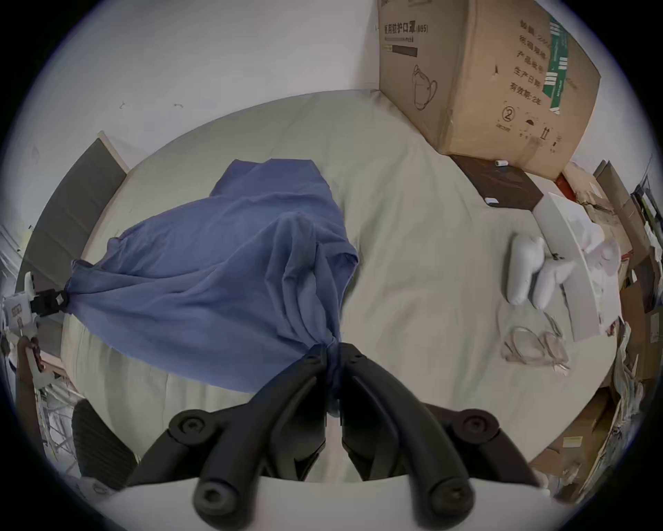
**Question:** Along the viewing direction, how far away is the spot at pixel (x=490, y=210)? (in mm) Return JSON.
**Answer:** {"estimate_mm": 258}

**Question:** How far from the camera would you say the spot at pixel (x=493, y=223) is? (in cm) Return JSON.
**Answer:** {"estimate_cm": 24.4}

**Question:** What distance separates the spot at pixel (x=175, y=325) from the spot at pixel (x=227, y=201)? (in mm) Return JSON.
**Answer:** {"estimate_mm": 213}

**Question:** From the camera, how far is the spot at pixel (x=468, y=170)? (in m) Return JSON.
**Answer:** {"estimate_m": 0.309}

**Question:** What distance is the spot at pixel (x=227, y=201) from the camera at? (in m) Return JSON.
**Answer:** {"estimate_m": 0.290}

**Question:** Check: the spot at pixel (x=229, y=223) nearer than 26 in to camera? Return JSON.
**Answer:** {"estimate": true}

